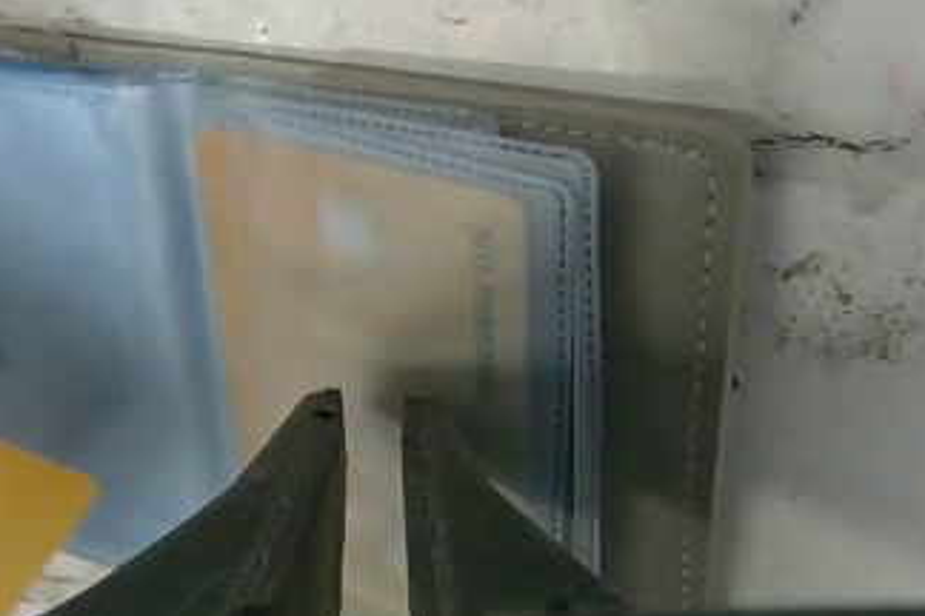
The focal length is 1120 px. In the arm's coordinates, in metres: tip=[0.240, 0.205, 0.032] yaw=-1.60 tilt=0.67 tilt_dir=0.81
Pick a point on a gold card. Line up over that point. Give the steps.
Gold card: pixel (372, 280)
Spot straight below the gripper: (418, 382)
Gap right in the picture ≈ -0.006 m
Gap up in the picture ≈ 0.015 m
Picture right, in the arm's axes = (cos(yaw), sin(yaw)) = (cos(-1.60), sin(-1.60)) = (-0.029, -1.000)
Picture up, in the arm's axes = (-sin(yaw), cos(yaw)) = (1.000, -0.029)
Move = gap right × picture right + gap up × picture up = -0.006 × (-0.029, -1.000) + 0.015 × (1.000, -0.029) = (0.015, 0.006) m
New position = tip + move = (0.240, 0.205) + (0.015, 0.006) = (0.255, 0.211) m
Length of the move = √(0.015² + 0.006²) = 0.016 m
Lined up to begin with (within 0.02 m)? 0.016 < 0.02, so yes
